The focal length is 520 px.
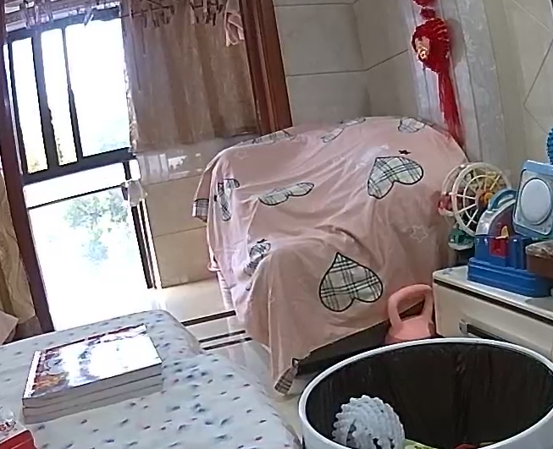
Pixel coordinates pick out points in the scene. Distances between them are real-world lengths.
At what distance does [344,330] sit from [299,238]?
330mm

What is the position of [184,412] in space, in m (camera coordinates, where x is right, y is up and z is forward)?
(-0.087, -0.170, 0.453)

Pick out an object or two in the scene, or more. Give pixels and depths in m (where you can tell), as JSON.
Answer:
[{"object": "trash bin", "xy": [545, 432], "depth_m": 0.267}, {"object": "white foam net", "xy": [367, 424]}]

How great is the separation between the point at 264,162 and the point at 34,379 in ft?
5.803

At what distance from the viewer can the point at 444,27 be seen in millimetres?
1662

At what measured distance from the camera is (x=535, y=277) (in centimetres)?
112.7

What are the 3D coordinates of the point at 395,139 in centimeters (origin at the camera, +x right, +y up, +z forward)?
(42.0, 31.5, 184.1)

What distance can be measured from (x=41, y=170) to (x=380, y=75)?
2.578m

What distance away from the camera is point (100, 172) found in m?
3.796

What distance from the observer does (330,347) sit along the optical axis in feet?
5.605

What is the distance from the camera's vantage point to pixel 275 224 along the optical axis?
1.829 metres

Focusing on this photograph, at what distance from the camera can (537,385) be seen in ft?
1.172

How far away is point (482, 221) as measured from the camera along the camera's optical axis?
1458mm

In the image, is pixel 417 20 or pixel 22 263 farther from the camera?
pixel 22 263

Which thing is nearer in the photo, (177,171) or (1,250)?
(1,250)

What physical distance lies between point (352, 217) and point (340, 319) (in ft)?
1.073

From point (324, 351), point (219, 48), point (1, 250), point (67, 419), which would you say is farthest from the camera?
point (219, 48)

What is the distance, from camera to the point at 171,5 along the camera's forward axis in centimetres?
319.6
